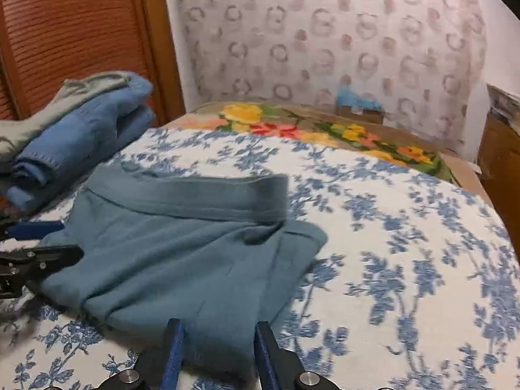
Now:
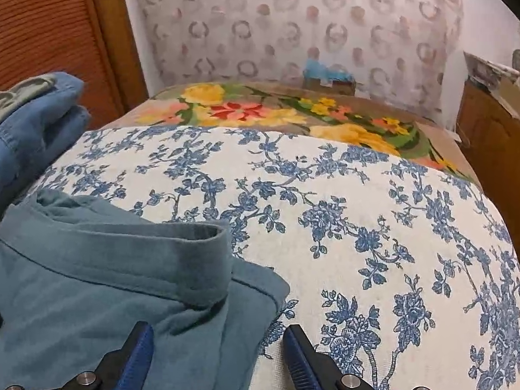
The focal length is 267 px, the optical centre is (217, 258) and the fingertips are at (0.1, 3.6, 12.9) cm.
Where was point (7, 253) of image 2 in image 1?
[95, 200]
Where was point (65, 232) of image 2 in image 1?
[155, 182]
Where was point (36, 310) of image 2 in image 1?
[118, 241]
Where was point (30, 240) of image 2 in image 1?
[119, 190]
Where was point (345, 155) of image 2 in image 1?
[375, 166]
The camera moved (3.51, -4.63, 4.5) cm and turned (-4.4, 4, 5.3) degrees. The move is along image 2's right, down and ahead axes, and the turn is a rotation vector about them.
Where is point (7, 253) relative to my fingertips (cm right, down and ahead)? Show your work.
Same point in image 1: (95, 200)
Lens distortion: too large to triangulate
Depth by eye: about 15.8 cm
Right of the camera: about -16.1 cm
Down from the camera: about -0.4 cm
From the fingertips = (right, down, depth) - fingertips = (-16.1, -0.4, 15.8) - (0.1, 3.6, 12.9) = (-16.2, -4.0, 2.9) cm
Between the fingers? no
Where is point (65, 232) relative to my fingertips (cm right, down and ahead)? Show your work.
Same point in image 1: (155, 182)
Lens distortion: too large to triangulate
Depth by eye: about 15.5 cm
Right of the camera: about -10.0 cm
Down from the camera: about -1.7 cm
From the fingertips = (right, down, depth) - fingertips = (-10.0, -1.7, 15.5) - (0.1, 3.6, 12.9) = (-10.1, -5.3, 2.6) cm
Between the fingers? no
